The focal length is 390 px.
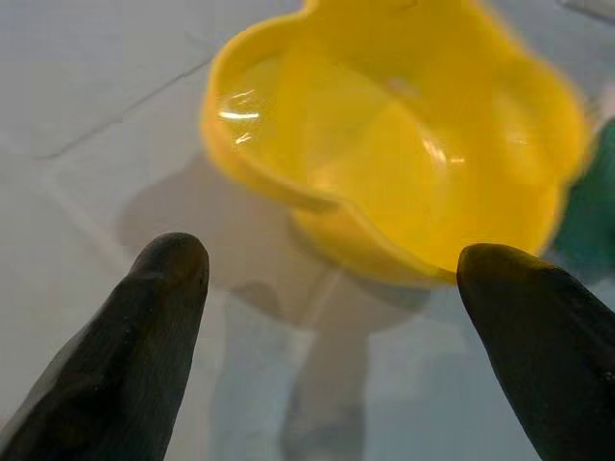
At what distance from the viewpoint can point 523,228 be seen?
0.459 ft

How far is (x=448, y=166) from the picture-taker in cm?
17.3

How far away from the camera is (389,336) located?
15.8 cm

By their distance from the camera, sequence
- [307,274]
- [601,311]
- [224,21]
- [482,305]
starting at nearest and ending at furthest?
[601,311], [482,305], [307,274], [224,21]

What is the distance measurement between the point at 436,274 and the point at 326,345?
5.3 cm

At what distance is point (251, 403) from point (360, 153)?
107 millimetres

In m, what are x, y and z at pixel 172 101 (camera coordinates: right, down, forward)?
(-0.067, -0.061, 0.184)

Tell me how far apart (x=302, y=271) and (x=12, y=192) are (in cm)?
11.1

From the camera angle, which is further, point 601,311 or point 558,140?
point 558,140

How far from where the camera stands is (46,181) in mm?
146

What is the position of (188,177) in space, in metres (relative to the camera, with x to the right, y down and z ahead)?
(-0.053, -0.023, 0.166)

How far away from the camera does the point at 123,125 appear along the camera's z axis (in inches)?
6.65

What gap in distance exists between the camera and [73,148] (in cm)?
15.6

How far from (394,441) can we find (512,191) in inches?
4.03

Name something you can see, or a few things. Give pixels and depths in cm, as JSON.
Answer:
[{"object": "bowl", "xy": [404, 153], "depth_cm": 17.3}]

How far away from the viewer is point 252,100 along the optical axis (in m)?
0.132

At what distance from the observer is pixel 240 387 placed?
130mm

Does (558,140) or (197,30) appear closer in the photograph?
(558,140)
